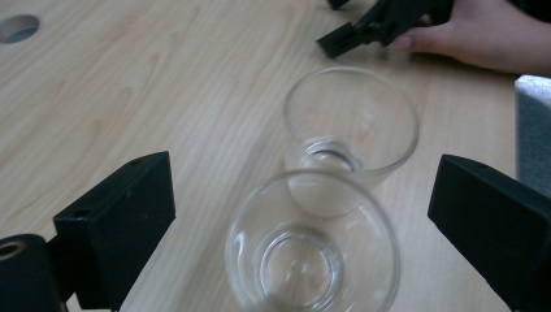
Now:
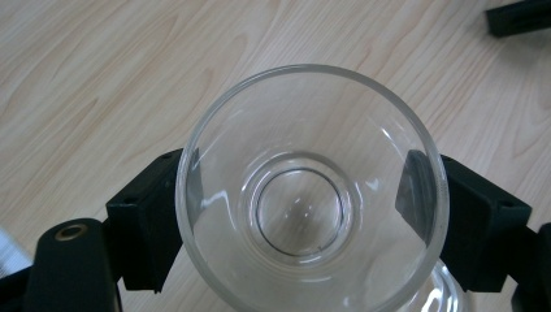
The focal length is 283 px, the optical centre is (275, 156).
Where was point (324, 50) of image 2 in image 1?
[199, 87]
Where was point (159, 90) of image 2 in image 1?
[47, 146]
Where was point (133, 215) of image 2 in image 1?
on the gripper
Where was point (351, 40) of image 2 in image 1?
[222, 77]
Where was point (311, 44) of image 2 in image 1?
[188, 85]
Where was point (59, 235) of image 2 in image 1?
on the gripper
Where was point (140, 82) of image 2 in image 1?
[28, 142]
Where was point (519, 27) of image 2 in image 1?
[341, 48]
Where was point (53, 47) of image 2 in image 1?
out of view
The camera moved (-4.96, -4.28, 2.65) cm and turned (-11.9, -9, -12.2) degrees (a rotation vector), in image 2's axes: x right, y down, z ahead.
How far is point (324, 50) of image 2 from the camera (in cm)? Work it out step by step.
Same point in image 1: (199, 87)
Lens distortion: small
Without the rotation = (199, 87) rotated by (11.9, 9, 12.2) degrees = (264, 12)
Parallax in x = 264 - 324 = -60 px
Pixels from centre = 264 - 275 = -11 px
Depth = (focal length × move right - pixels from centre × move ahead) / parallax = (283 × (-4.96) - (-11) × 2.65) / (-60) = (-1403.68 - (-29.15)) / (-60) = -1374.53 / (-60) = 22.9 cm
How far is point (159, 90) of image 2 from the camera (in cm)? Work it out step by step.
Same point in image 1: (47, 146)
Lens distortion: small
Without the rotation = (47, 146) rotated by (11.9, 9, 12.2) degrees = (117, 49)
Parallax in x = 117 - 159 = -42 px
Pixels from centre = 117 - 275 = -158 px
Depth = (focal length × move right - pixels from centre × move ahead) / parallax = (283 × (-4.96) - (-158) × 2.65) / (-42) = (-1403.68 - (-418.7)) / (-42) = -984.98 / (-42) = 23.5 cm
